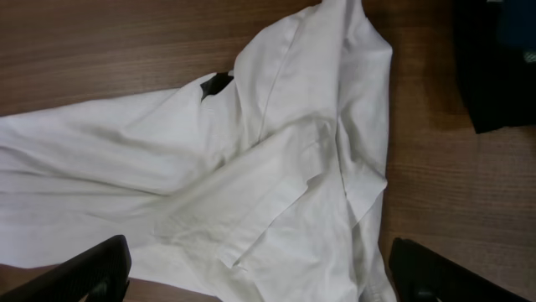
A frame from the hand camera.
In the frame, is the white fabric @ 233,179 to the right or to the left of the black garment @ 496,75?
left

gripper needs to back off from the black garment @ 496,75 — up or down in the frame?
down

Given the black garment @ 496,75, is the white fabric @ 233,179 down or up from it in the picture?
down

